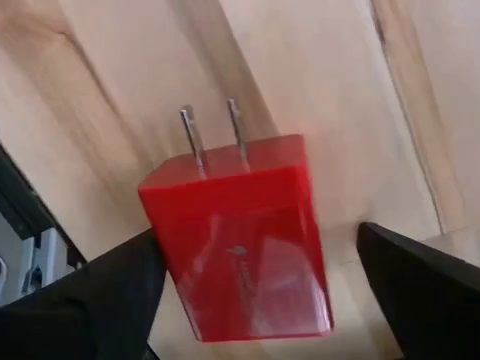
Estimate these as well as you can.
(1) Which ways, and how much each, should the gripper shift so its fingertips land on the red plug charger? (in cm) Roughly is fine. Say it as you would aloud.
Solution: one centimetre to the left, two centimetres up and three centimetres back
